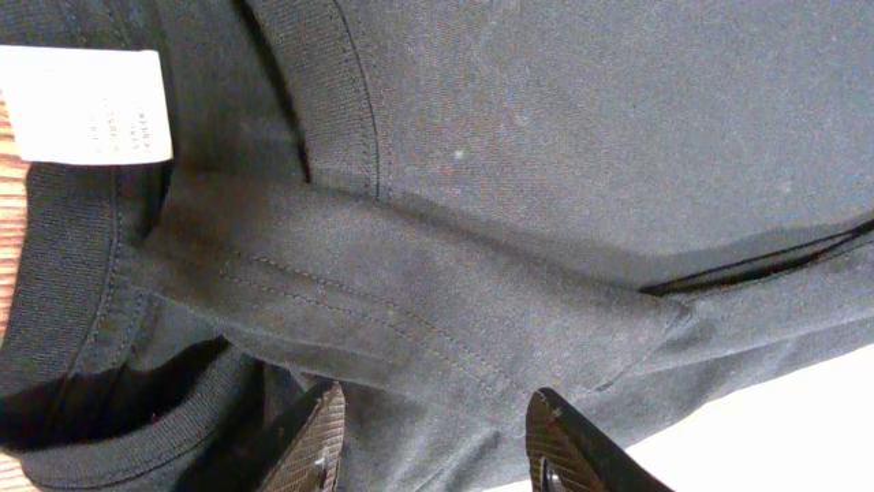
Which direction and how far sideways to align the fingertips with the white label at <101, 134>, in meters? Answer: left: 0.082 meters
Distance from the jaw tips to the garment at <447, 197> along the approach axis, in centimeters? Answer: 6.6 centimeters
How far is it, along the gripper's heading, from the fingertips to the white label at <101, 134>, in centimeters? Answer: 3.8 centimeters
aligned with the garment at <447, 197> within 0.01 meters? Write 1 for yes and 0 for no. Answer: 0
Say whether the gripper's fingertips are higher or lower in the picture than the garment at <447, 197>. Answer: lower
